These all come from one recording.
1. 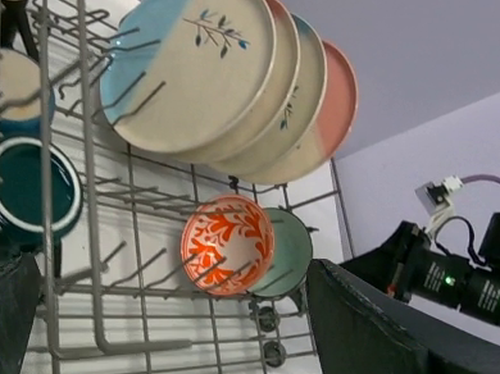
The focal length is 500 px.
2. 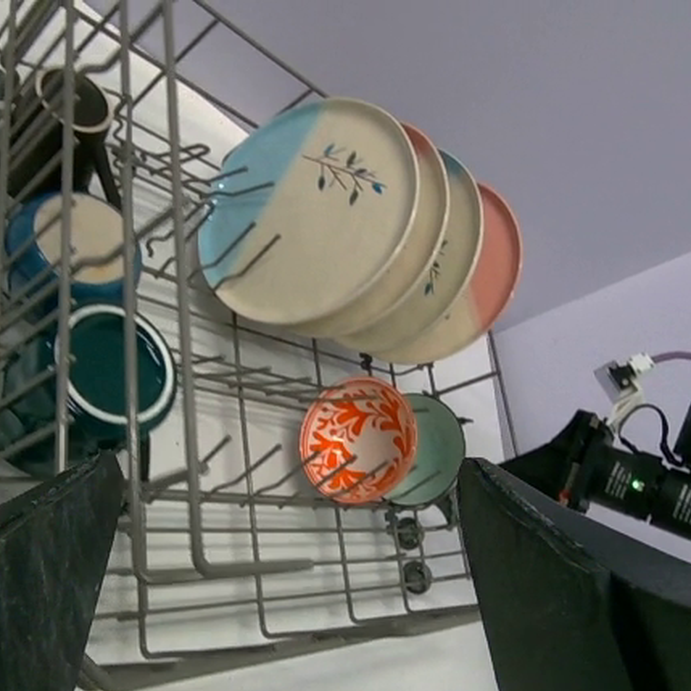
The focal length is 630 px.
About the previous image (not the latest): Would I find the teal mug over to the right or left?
left
